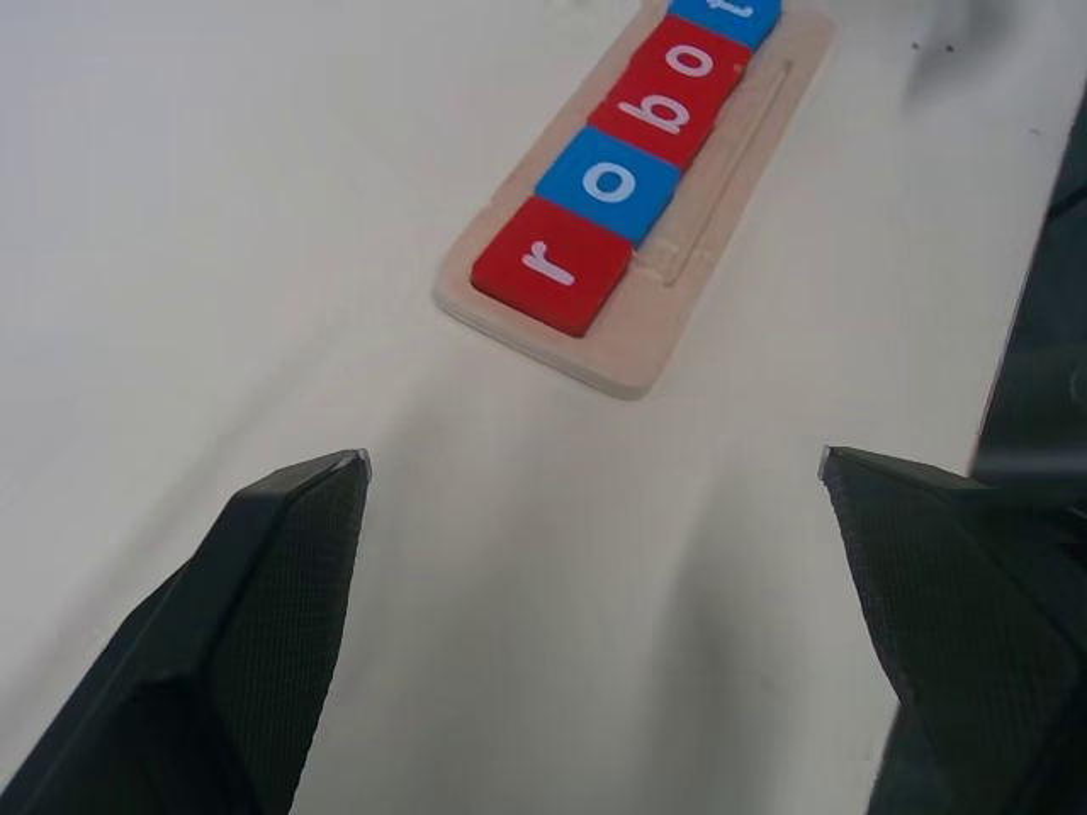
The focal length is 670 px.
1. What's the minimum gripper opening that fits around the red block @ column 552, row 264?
3.1 cm
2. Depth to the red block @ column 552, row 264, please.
16.2 cm
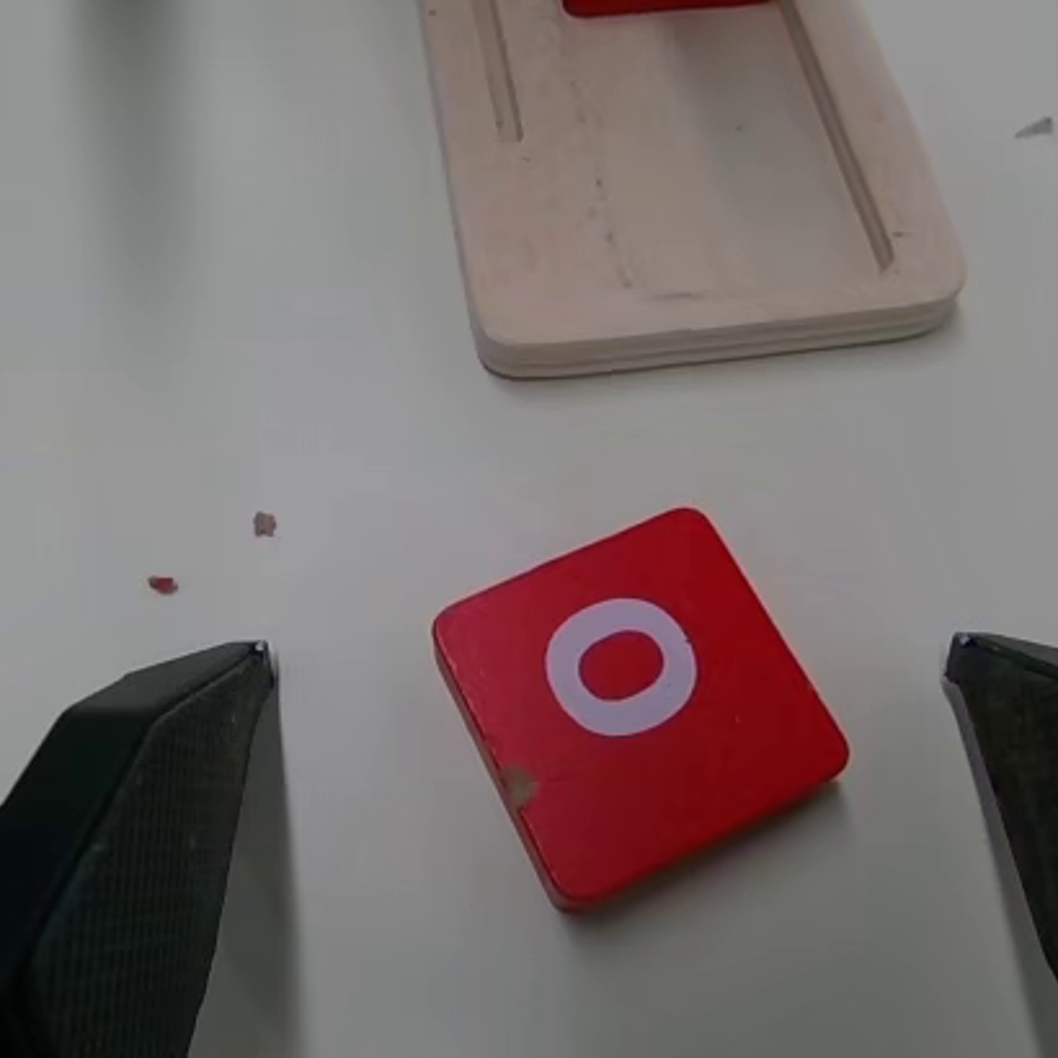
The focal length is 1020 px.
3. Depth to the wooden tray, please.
13.5 cm
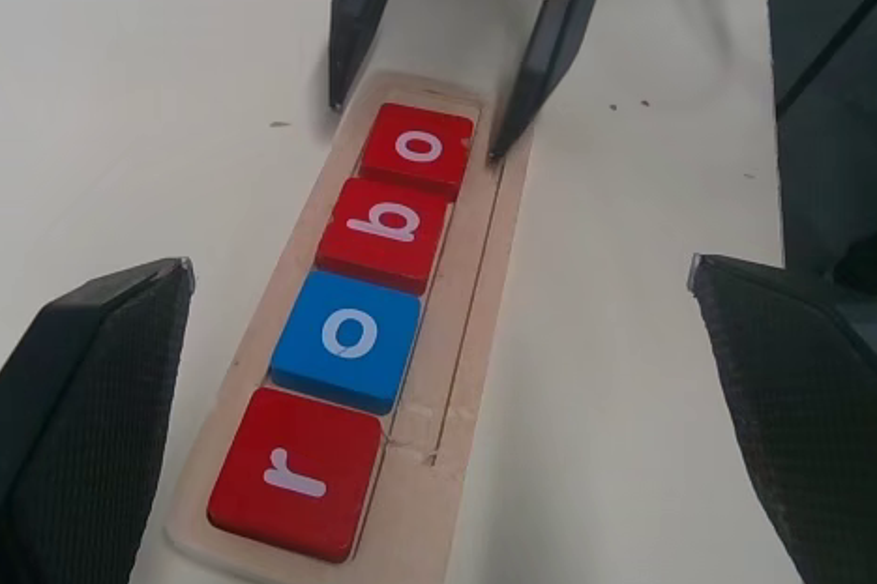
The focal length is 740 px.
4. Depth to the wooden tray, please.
15.1 cm
